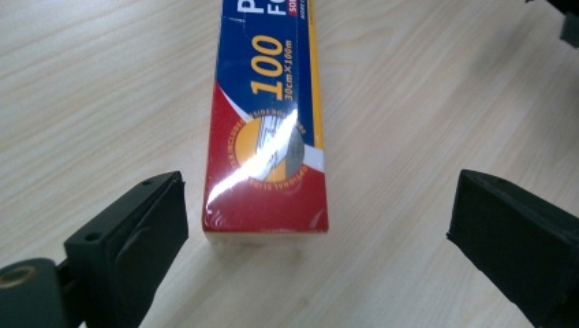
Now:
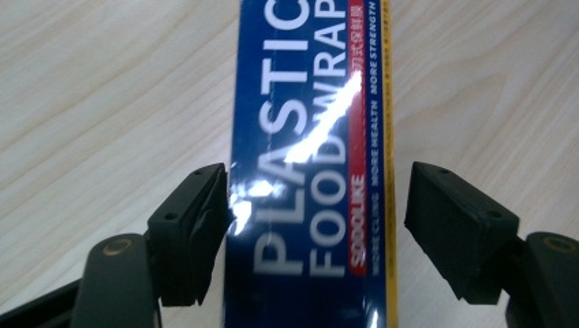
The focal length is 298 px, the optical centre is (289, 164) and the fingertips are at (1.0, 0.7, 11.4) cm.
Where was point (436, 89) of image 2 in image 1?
[349, 31]
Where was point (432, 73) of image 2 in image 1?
[346, 22]
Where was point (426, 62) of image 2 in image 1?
[342, 16]
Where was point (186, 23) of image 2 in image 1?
out of view
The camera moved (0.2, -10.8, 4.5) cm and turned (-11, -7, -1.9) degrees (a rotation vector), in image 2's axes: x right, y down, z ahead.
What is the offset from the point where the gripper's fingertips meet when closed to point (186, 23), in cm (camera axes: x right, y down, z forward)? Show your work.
Same point in image 1: out of view, so can't triangulate
Depth by eye ~ 14.5 cm
Right of the camera = (x - centre x) * depth / focal length = (186 - 289) * 14.5 / 298 = -5.0 cm
Down from the camera = (y - centre y) * depth / focal length = (23 - 164) * 14.5 / 298 = -6.9 cm
From the fingertips = (right, down, depth) - fingertips = (-5.0, -6.9, 14.5) - (1.0, 0.7, 11.4) = (-6.0, -7.6, 3.1) cm
Between the fingers? no
